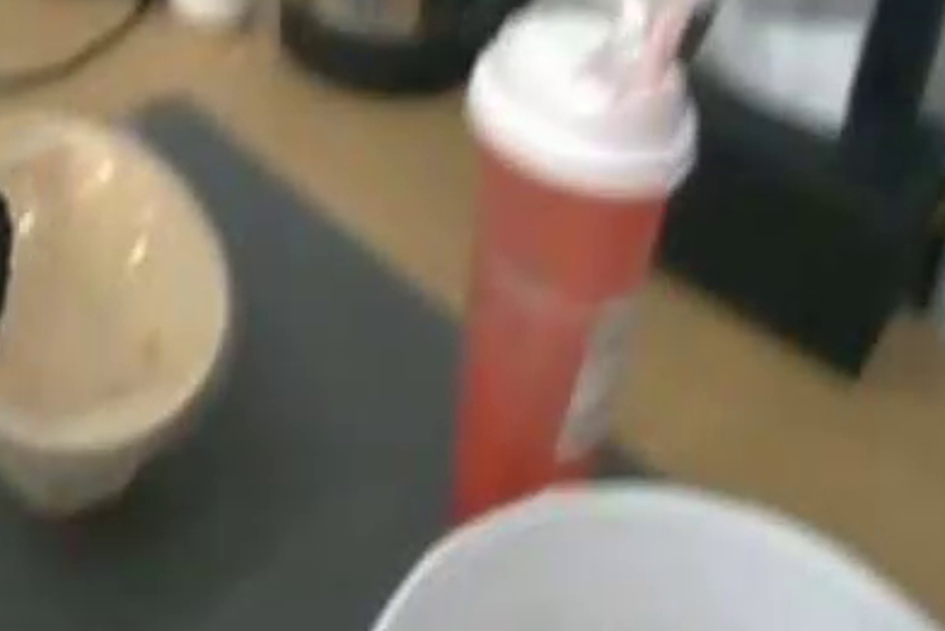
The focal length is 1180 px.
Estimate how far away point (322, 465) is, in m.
0.58
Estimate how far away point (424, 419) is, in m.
0.61
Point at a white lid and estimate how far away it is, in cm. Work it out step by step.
Position in the image: (578, 90)
Endpoints: (469, 116), (681, 84)
Span in the image = √((681 − 469)² + (116 − 84)²) = 214 px
Real span ≈ 8.0 cm
Depth = focal length × real span ÷ span in the image = 1180 × 8.0 ÷ 214 = 44.1 cm
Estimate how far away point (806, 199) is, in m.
0.67
